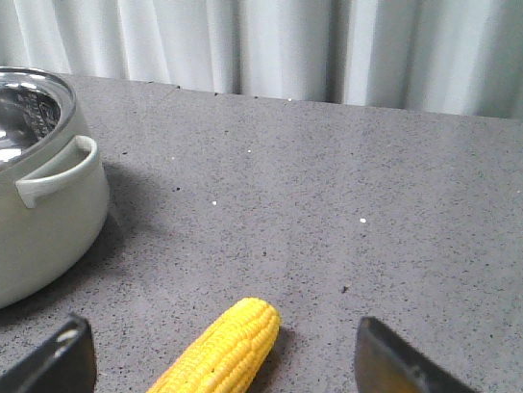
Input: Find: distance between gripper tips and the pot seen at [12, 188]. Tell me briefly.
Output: 0.279 m away.
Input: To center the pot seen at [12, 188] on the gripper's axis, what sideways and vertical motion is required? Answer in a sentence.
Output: The gripper should go 0.152 m to the left and 0.027 m down.
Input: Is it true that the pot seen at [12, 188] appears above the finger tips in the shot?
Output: Yes.
